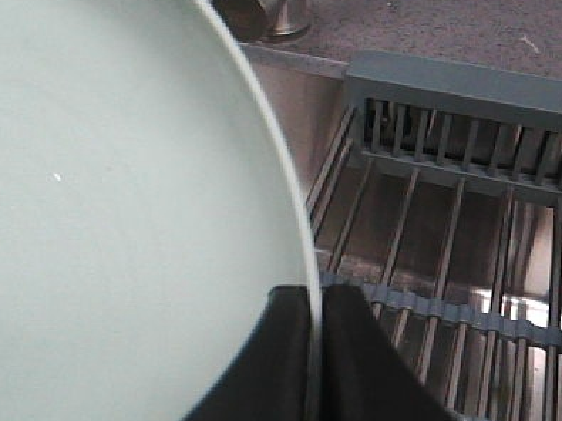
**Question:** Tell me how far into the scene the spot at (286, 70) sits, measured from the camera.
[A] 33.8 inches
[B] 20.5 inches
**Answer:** B

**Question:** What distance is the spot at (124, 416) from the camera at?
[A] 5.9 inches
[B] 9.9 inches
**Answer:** A

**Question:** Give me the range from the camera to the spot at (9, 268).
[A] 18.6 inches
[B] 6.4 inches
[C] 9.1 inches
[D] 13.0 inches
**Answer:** B

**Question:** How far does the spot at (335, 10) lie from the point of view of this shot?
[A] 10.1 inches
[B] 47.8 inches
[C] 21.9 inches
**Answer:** C

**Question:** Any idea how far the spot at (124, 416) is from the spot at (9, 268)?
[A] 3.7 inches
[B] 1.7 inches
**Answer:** B

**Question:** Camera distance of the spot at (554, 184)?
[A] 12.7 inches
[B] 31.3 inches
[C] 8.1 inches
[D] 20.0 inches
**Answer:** D

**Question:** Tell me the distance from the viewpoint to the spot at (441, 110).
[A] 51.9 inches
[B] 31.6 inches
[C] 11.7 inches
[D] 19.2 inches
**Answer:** D

